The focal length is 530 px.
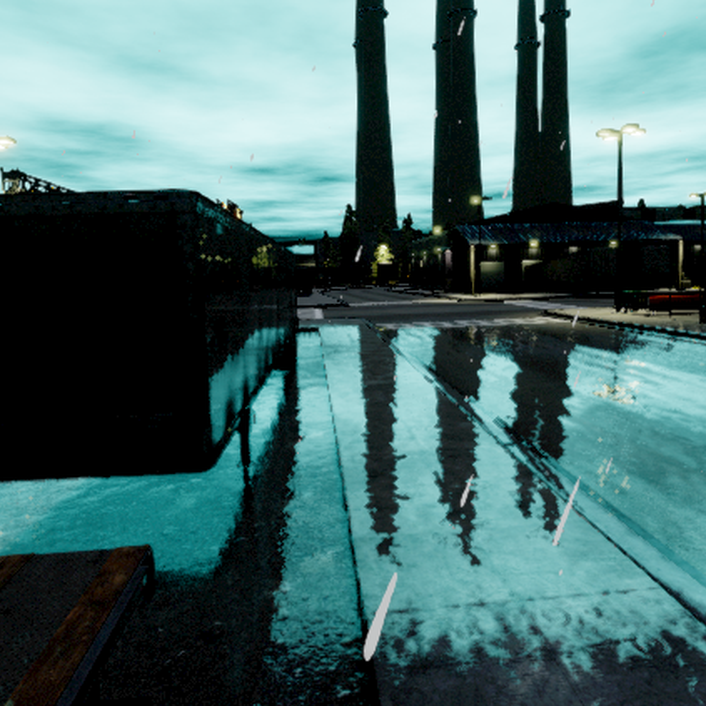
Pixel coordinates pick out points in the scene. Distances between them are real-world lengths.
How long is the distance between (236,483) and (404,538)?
370 cm

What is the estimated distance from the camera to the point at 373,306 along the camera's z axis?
48065mm

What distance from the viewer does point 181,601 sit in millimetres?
5456

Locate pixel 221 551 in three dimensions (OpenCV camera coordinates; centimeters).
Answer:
(-153, 230, 639)

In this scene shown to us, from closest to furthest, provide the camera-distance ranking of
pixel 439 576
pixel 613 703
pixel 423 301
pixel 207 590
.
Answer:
pixel 613 703, pixel 439 576, pixel 207 590, pixel 423 301

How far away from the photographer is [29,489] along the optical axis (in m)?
8.49

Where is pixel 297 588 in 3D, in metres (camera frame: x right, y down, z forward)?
(-0.56, 2.39, 5.60)

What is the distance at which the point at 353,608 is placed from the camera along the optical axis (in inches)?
206

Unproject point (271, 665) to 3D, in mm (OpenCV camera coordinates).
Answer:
(-667, 2551, 4543)

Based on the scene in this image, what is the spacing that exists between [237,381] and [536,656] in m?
4.88

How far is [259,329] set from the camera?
9.75 meters

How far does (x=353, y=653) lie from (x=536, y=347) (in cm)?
1692

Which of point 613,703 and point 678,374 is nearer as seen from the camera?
point 613,703

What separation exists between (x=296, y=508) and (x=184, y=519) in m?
1.47

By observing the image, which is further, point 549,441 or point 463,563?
point 549,441

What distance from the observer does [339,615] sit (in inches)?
203

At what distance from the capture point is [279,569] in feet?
19.5

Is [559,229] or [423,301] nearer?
[423,301]

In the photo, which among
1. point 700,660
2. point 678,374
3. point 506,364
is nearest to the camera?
point 700,660

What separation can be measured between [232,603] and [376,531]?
1570 mm

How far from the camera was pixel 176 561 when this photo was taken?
20.4 feet

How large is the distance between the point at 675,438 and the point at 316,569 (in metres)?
6.80

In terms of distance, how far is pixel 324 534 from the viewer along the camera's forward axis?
669 cm
